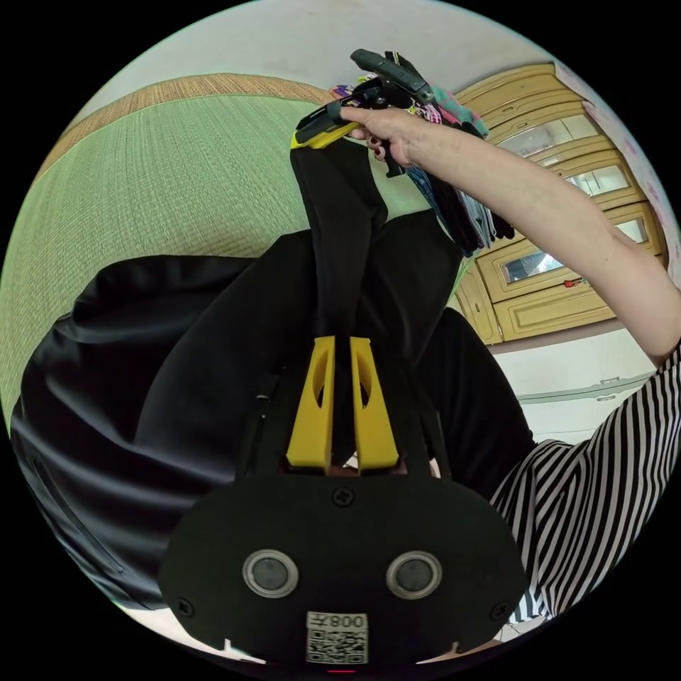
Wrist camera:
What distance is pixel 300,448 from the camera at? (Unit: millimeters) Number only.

65

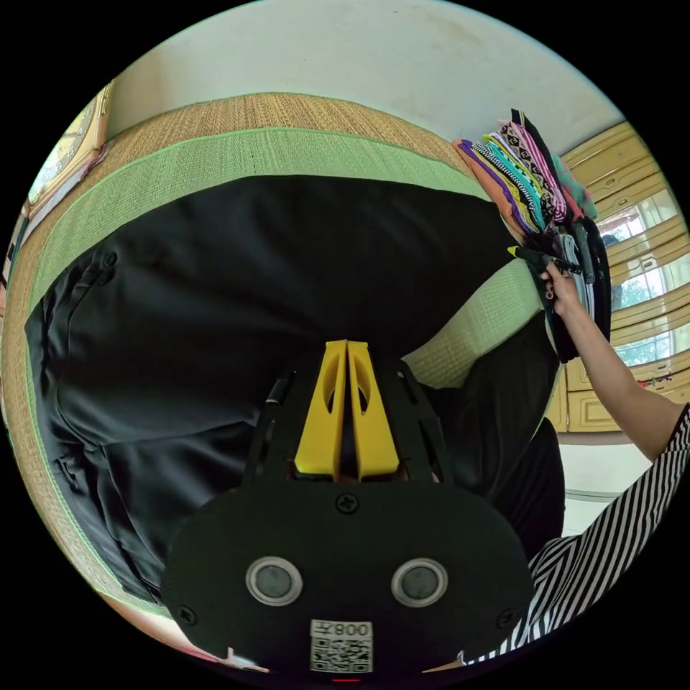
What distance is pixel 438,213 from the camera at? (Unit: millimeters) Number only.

269

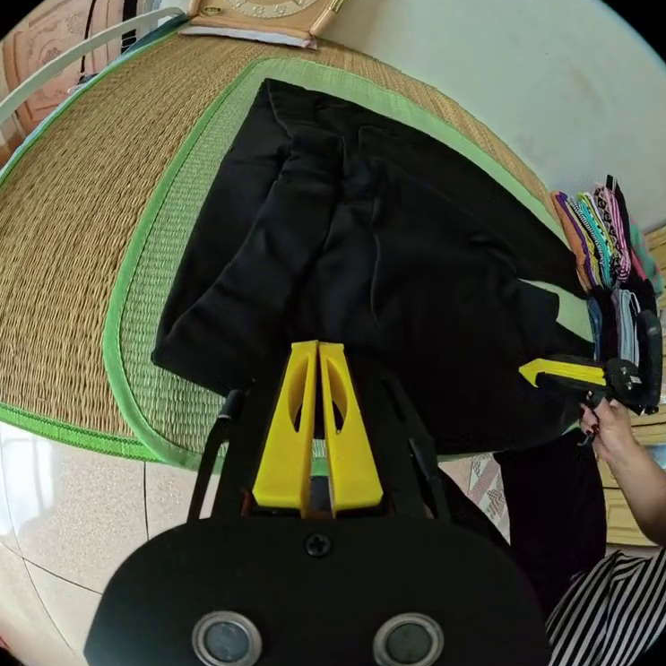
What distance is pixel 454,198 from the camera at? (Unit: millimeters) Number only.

345

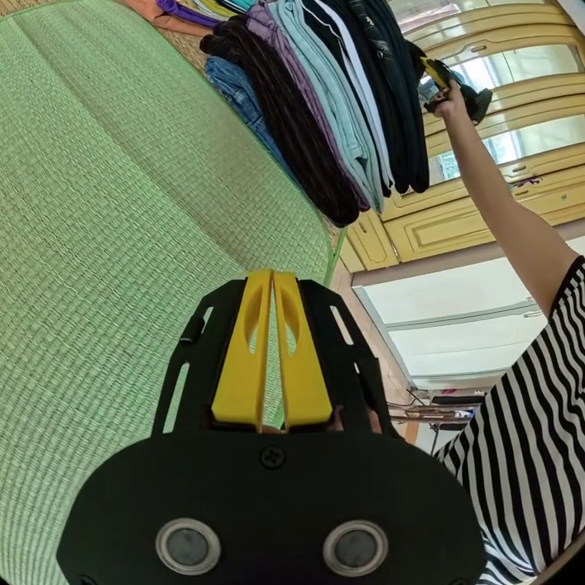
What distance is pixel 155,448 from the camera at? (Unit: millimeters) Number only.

46

